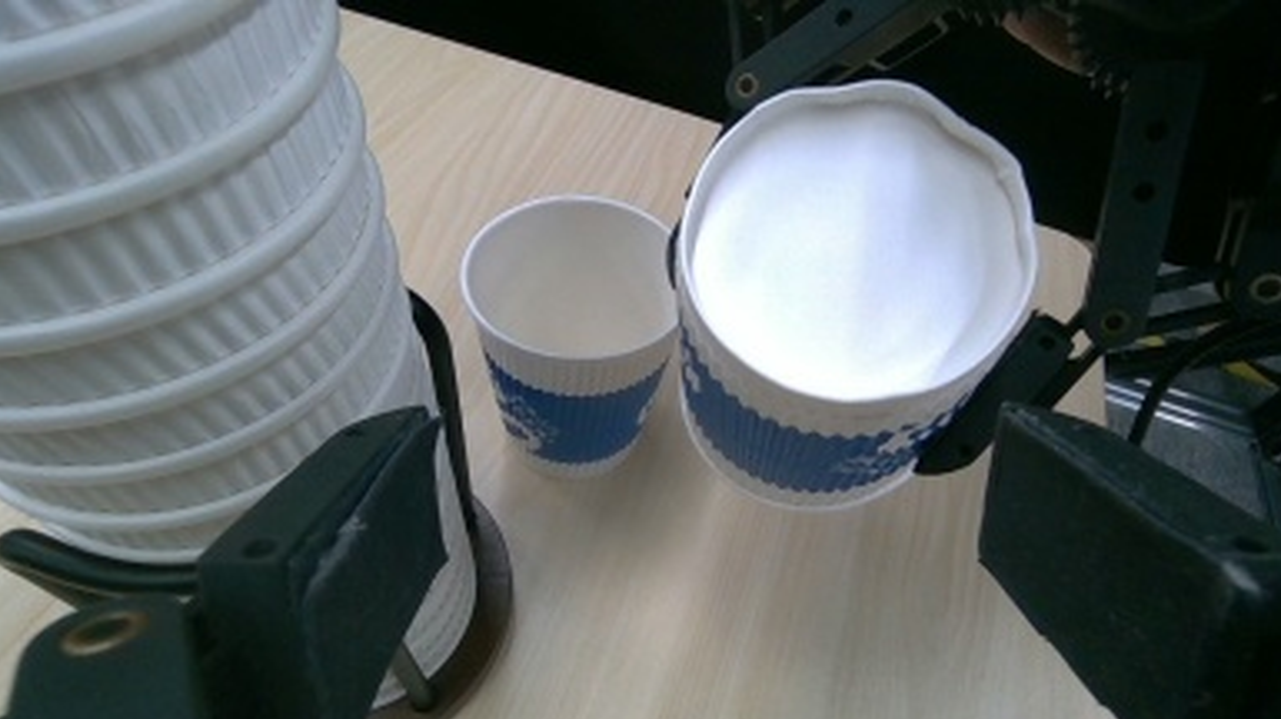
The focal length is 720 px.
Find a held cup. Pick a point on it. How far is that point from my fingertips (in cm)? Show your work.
Where the fingertips would meet: pixel (704, 447), depth ≈ 11.4 cm
Held cup: pixel (850, 281), depth ≈ 12.4 cm
Forward = object depth - fingertip depth = 12.4 - 11.4 = 1.0 cm
Right of the fingertips ≈ 2.6 cm
Down from the fingertips ≈ -2.8 cm
Straight-line distance = √(forward² + right² + down²) = √(1.0² + 2.6² + (-2.8)²) = 3.9 cm
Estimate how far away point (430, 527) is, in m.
0.094
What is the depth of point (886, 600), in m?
0.284
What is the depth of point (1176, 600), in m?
0.064
